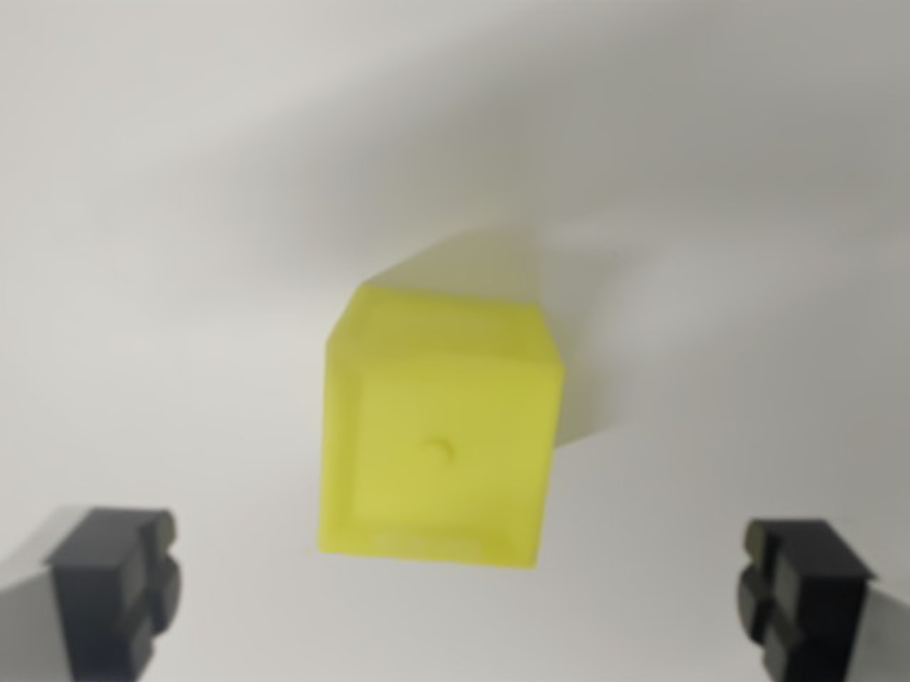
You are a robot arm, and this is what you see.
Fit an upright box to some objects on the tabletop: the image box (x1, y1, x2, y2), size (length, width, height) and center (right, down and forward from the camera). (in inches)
1. yellow plastic cube: [318, 284, 563, 567]; [2.1, 2.0, 2.3]; [-0.2, 0.7, 7.5] in

